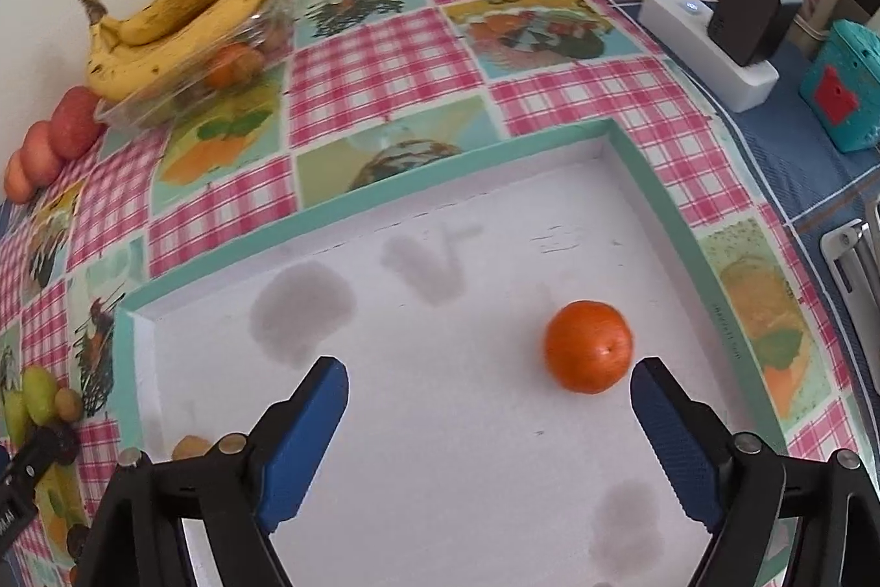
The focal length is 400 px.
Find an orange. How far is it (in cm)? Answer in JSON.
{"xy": [589, 346], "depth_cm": 13.5}
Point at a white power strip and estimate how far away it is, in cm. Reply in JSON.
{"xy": [716, 49], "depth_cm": 20.8}
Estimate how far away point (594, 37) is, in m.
0.239
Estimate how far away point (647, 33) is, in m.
0.251
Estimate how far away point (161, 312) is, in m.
0.169
